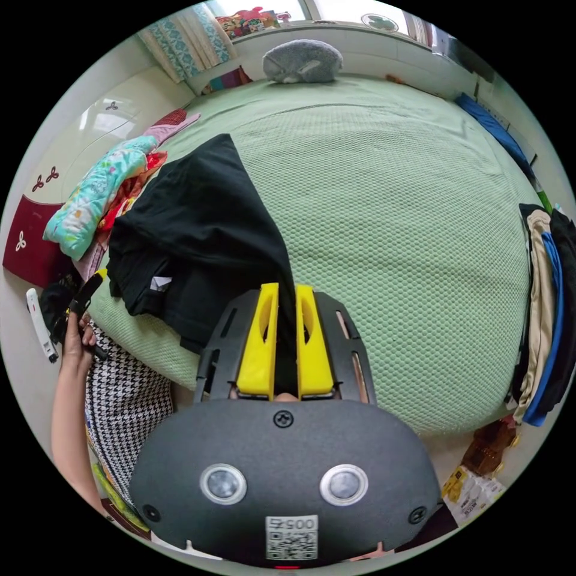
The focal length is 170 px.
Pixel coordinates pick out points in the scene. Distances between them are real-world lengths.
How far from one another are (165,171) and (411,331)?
59.7cm

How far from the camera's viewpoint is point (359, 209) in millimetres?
198

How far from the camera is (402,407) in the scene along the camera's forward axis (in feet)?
0.451

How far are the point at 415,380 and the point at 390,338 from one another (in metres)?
0.061

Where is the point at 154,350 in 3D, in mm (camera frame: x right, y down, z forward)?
(-248, 109, 237)

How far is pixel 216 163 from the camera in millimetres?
213

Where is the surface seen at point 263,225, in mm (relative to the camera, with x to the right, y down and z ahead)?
(-31, -79, 191)

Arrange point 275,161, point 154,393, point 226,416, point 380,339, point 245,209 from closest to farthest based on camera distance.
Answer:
point 226,416, point 380,339, point 245,209, point 275,161, point 154,393

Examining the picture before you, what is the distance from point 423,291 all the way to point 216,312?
254 millimetres

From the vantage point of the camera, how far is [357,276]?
0.606 feet

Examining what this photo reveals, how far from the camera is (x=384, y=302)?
0.170 metres

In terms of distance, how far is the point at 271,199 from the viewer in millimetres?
229

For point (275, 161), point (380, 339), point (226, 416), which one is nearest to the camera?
point (226, 416)

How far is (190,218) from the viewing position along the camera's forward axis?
0.705 ft

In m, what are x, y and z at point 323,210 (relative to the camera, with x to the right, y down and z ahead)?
(0.045, -0.108, 0.208)

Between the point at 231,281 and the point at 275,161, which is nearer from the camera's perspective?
the point at 231,281

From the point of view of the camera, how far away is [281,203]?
0.225 meters

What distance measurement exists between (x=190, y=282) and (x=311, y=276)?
0.163m

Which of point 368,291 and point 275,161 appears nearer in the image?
point 368,291

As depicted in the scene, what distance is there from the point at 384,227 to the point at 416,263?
0.196ft

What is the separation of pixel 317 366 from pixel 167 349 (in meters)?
0.280

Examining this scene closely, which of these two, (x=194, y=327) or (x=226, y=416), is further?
(x=194, y=327)

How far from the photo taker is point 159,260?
0.702ft
